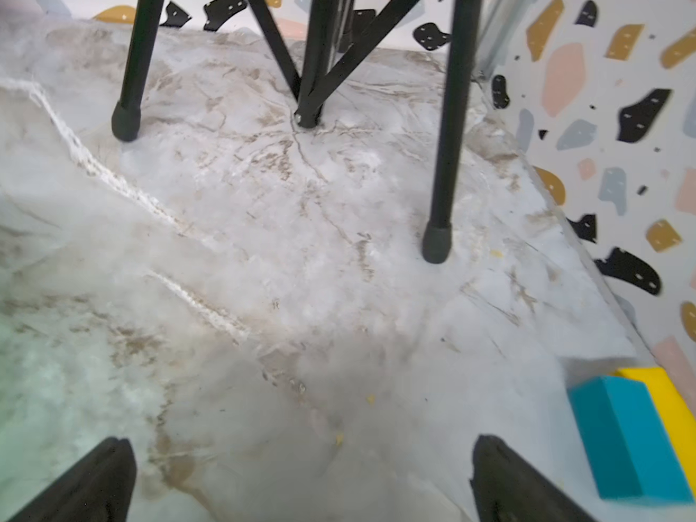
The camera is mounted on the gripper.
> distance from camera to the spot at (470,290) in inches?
9.5 inches from the camera.
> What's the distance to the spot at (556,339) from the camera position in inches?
Its depth is about 9.4 inches.
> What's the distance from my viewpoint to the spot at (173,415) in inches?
It's roughly 6.3 inches from the lens.
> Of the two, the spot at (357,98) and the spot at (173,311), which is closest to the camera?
It's the spot at (173,311).
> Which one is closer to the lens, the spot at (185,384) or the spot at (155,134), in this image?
the spot at (185,384)
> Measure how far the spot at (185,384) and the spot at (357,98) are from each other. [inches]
About 10.9 inches apart.
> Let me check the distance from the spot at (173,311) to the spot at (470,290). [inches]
Approximately 7.2 inches.
